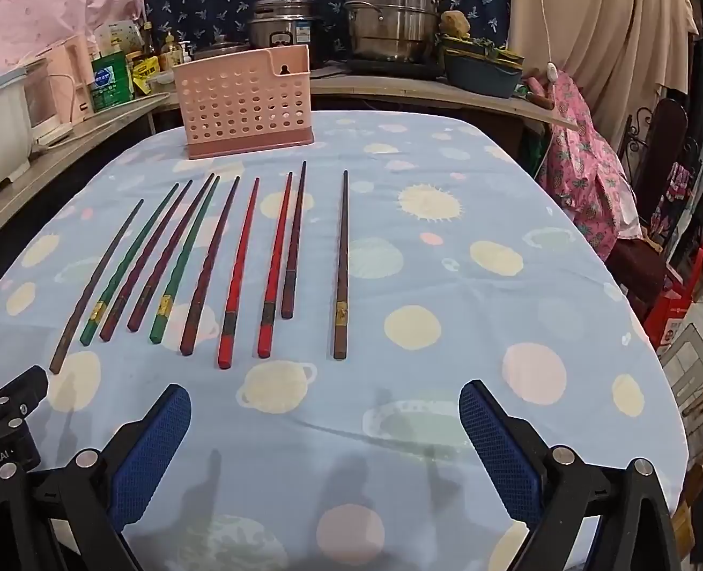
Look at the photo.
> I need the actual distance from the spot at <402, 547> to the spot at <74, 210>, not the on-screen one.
About 51.2 cm, straight-line.
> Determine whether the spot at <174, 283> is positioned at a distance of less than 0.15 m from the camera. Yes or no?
No
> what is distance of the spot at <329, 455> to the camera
Somewhere near 14.6 cm.
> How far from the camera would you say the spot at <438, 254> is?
Somewhere near 25.9 cm.
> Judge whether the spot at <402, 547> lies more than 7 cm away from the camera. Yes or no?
Yes
